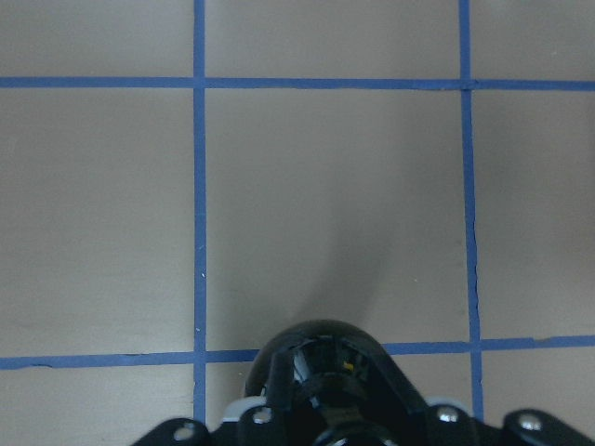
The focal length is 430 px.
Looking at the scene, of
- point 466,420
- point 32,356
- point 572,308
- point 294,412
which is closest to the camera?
point 466,420

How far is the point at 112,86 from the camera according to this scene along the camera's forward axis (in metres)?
0.379

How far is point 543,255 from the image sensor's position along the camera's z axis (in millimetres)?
394

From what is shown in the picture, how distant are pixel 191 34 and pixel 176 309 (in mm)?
245

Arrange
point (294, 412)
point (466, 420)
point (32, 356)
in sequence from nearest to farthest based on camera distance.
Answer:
1. point (466, 420)
2. point (294, 412)
3. point (32, 356)

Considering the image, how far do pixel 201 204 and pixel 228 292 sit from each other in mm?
80

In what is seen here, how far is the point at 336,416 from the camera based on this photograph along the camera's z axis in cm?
13.3

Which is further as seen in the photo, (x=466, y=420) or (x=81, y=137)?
(x=81, y=137)

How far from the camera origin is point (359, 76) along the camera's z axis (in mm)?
394

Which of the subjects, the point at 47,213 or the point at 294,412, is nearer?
the point at 294,412

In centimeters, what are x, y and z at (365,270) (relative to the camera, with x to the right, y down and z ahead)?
(5.7, 4.3, 38.2)

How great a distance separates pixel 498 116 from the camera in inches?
15.77

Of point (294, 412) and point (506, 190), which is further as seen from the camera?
point (506, 190)

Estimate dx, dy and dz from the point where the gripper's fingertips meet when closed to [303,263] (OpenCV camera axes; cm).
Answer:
(-1.0, -2.2, 21.8)

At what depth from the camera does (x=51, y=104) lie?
0.374 metres

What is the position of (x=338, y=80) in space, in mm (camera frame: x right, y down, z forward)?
(34, -129, 392)

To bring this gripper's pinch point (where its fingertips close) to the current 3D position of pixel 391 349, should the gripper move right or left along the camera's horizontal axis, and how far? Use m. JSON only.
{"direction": "right", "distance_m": 0.067}

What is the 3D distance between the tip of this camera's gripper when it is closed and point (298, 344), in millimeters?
21

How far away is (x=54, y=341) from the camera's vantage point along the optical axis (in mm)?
360

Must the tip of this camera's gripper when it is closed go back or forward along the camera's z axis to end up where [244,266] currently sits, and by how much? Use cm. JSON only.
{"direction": "forward", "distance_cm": 21.5}

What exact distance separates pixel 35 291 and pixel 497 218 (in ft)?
1.345

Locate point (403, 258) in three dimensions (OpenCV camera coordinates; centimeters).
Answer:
(9.2, 3.3, 38.5)

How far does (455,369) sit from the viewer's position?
38.1 centimetres

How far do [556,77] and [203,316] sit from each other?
0.395 meters

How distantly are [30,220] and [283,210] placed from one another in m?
0.216

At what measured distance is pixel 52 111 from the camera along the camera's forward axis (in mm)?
374

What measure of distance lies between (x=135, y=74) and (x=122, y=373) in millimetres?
259
